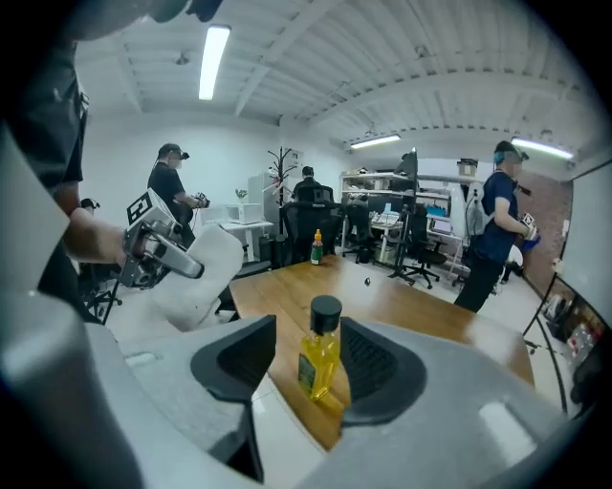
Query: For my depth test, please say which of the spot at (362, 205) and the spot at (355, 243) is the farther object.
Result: spot at (355, 243)
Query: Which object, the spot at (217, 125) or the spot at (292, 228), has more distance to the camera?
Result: spot at (217, 125)
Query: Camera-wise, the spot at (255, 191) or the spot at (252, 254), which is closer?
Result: spot at (252, 254)
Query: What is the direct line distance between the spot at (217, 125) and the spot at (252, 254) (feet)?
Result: 8.3
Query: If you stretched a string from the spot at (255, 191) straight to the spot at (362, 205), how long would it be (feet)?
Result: 6.0
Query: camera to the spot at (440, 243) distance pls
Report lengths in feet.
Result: 6.1
